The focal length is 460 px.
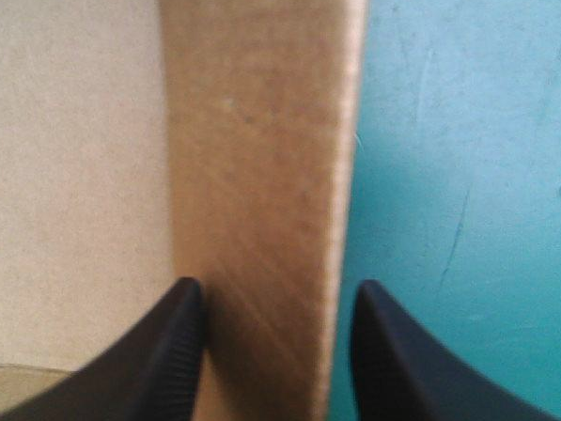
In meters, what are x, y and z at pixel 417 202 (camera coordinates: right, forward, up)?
(0.050, 0.171, 0.003)

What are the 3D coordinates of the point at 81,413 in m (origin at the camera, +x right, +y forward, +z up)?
(-0.027, 0.065, -0.028)

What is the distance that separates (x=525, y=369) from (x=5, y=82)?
0.226 meters

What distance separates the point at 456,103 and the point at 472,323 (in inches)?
3.32

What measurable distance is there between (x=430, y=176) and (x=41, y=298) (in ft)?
0.531

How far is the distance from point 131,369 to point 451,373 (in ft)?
0.174

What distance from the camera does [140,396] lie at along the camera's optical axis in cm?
7.0

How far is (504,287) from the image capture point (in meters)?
0.178

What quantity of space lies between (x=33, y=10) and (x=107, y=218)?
0.079 meters

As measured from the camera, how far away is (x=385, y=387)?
93 millimetres

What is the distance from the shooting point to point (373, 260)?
17.9cm

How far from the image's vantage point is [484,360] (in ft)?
0.615

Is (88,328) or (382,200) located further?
(88,328)

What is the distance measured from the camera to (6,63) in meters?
0.167

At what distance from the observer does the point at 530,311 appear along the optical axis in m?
0.180

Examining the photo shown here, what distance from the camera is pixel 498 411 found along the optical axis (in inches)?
2.70

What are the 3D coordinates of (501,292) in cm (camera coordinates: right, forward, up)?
(8.3, 17.9, -3.1)

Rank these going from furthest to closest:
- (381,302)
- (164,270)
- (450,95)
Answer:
(164,270) → (450,95) → (381,302)

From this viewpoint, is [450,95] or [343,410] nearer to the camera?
[450,95]

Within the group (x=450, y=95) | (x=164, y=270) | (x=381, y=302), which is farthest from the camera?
(x=164, y=270)

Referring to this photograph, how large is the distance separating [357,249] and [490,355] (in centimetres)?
6.8

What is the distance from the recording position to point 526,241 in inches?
6.77
